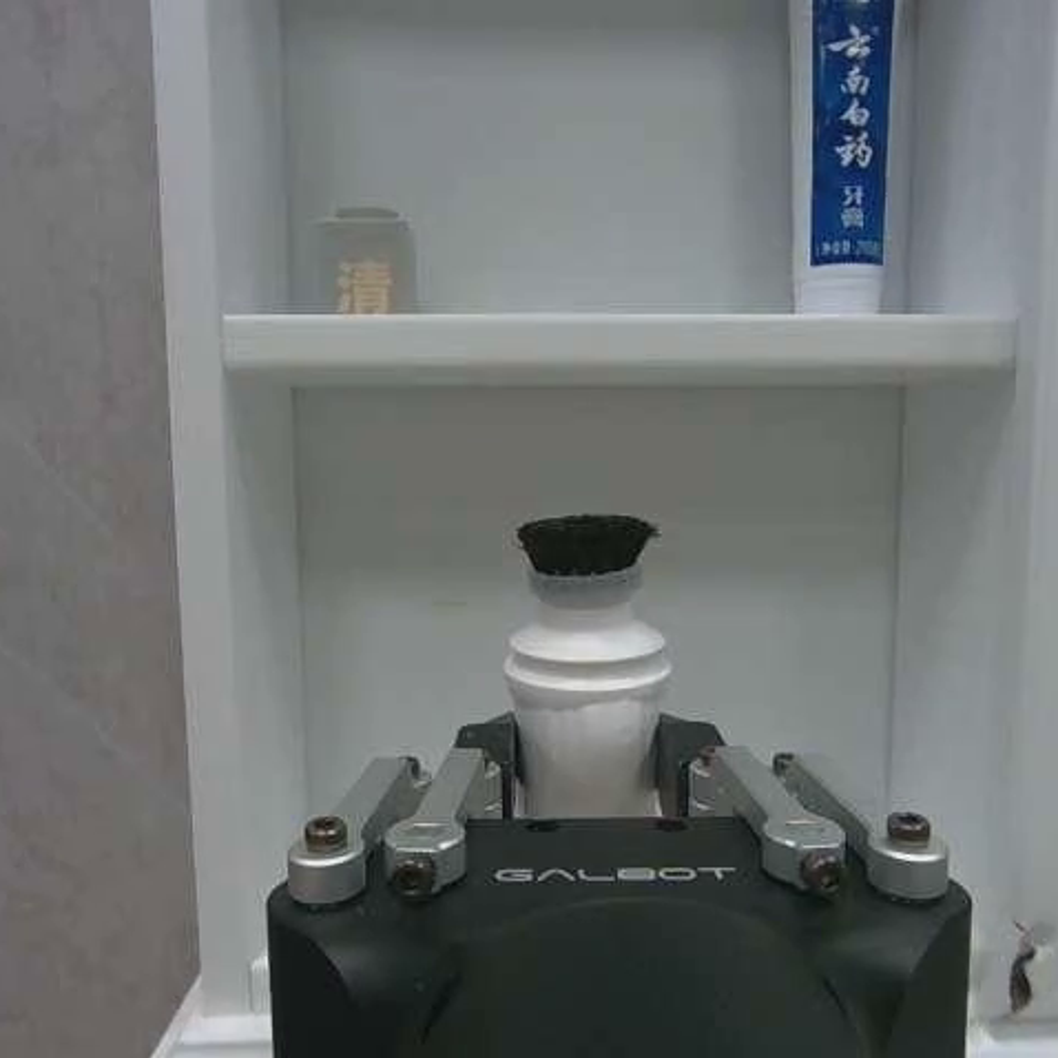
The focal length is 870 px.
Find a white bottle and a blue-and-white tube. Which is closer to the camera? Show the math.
White bottle: pixel (585, 669), depth ≈ 21.3 cm
Blue-and-white tube: pixel (839, 38), depth ≈ 32.0 cm
Comparison: 21.3 < 32.0
Closer to the camera: white bottle
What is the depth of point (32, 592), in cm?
39.0
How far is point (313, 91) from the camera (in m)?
0.362
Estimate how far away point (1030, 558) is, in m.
0.280
